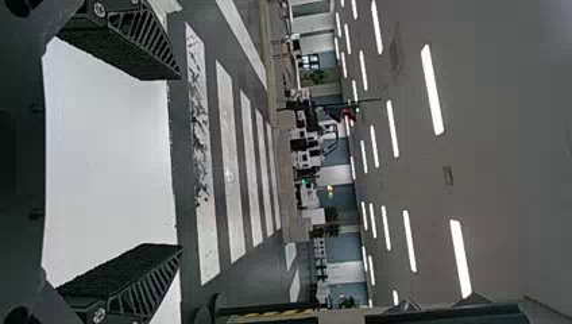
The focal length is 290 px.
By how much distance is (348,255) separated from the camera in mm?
13640

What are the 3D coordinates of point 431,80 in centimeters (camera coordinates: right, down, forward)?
(196.8, -112.8, 408.6)

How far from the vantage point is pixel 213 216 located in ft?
8.942

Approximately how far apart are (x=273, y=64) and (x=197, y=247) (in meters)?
5.710

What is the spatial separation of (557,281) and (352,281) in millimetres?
12221

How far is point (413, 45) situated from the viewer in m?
4.666

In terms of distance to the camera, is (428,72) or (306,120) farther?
(306,120)

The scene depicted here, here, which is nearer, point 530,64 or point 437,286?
point 530,64

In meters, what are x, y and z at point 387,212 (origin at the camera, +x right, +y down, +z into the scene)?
(2.622, 1.401, 7.892)

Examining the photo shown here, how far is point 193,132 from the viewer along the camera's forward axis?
8.164ft

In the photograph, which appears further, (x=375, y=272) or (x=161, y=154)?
(x=375, y=272)

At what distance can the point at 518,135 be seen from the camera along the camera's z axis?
2427 mm

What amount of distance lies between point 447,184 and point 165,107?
4118 mm

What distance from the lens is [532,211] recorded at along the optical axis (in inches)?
93.27

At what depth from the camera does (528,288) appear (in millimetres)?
2531

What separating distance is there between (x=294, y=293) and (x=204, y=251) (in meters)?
5.559

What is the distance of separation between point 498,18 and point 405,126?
310.3 cm

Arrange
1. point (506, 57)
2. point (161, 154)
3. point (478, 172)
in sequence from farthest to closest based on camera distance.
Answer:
point (478, 172)
point (506, 57)
point (161, 154)

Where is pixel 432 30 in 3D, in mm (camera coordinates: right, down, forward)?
(1896, -1745, 3891)

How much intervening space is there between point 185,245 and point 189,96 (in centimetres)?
122.2

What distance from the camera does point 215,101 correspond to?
3.119 metres

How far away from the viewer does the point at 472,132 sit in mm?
3153

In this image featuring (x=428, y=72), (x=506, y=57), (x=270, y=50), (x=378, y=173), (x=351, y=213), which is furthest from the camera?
(x=351, y=213)
